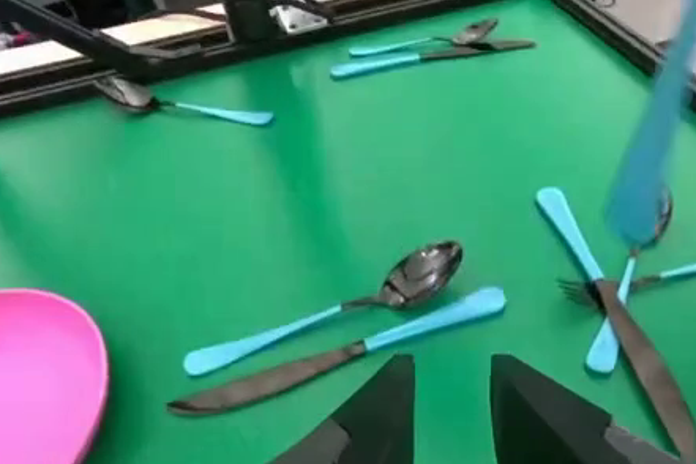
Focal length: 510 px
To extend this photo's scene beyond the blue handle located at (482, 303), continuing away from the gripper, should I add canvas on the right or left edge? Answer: right
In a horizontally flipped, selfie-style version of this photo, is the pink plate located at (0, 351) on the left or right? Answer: right
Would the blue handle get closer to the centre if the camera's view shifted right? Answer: yes
